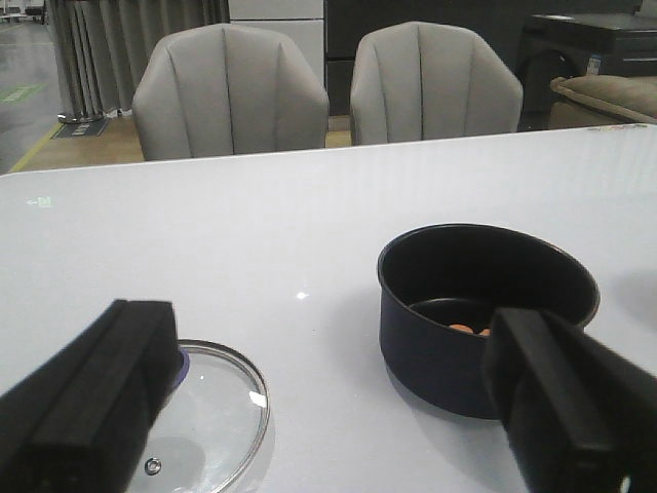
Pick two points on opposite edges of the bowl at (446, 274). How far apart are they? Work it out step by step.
Physical size ≈ 16.9 cm
Edges: (396, 377), (533, 237)
Apparent size = √((533 − 396)² + (377 − 237)²) = 196 px
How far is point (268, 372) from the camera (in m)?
0.43
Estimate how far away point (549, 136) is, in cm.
101.3
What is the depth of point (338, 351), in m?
0.45
